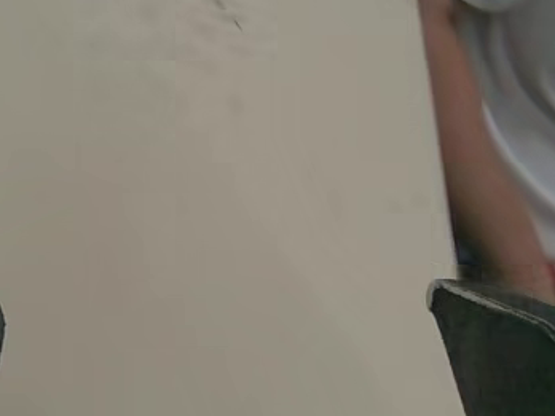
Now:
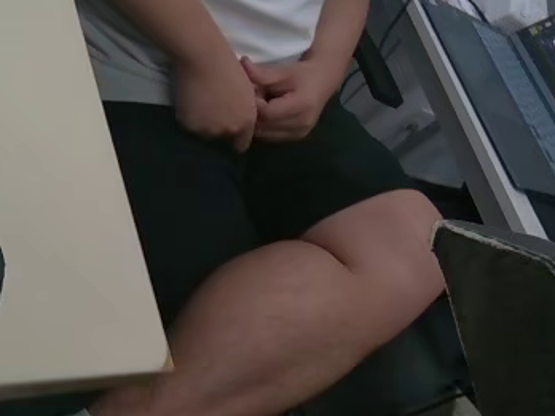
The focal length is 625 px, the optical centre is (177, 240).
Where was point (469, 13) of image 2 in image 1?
out of view
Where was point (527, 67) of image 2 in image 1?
out of view
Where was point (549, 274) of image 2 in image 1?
on the gripper
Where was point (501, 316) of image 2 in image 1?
on the gripper
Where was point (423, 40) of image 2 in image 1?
out of view
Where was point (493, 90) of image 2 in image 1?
out of view
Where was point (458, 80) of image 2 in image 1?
out of view
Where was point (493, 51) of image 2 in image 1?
out of view
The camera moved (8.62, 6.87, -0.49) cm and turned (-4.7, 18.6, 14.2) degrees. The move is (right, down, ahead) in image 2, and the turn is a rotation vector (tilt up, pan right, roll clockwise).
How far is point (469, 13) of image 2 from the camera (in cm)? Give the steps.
In image 1: out of view, so can't triangulate
Estimated depth ≈ 108.7 cm
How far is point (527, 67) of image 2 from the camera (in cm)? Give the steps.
In image 1: out of view, so can't triangulate
Estimated depth ≈ 110.2 cm
